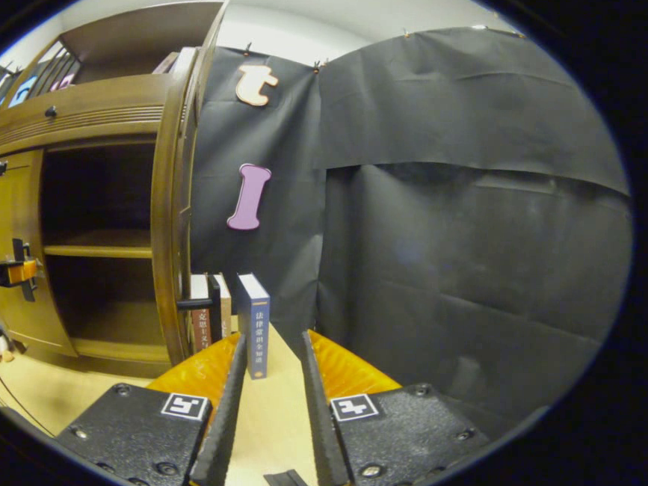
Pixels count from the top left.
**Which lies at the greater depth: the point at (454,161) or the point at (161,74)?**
The point at (454,161).

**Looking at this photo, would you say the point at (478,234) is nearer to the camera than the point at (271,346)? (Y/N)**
Y.

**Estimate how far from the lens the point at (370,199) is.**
84.8 centimeters.

